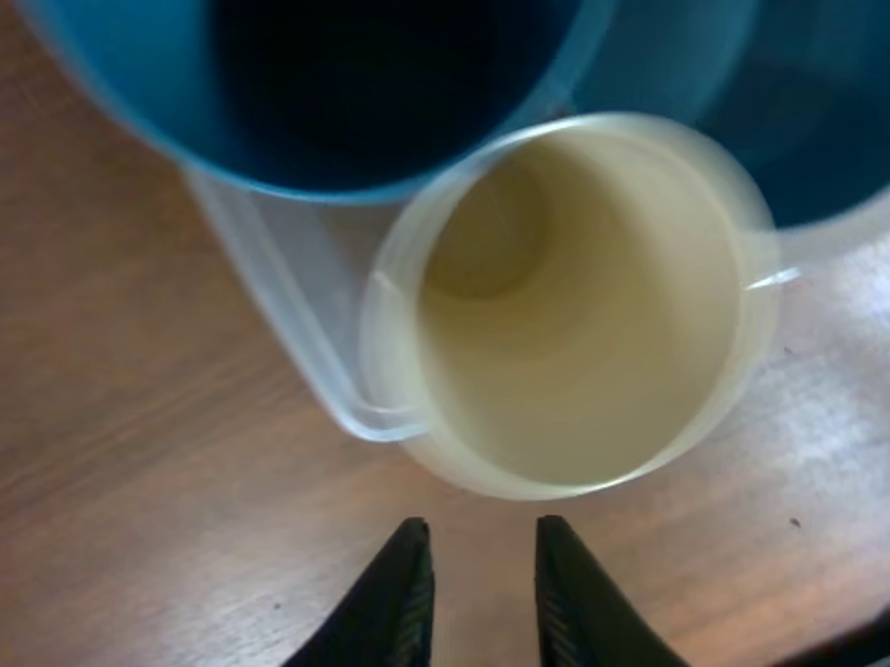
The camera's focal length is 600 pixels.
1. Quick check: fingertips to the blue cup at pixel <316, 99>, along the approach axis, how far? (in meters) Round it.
0.21
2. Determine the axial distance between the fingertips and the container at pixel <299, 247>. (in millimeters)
165
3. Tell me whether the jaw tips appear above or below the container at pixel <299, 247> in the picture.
below
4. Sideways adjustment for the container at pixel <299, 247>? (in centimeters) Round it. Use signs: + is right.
-8
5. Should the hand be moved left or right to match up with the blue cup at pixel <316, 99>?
left
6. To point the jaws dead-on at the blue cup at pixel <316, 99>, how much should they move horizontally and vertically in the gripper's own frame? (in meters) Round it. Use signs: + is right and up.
(-0.08, 0.05)
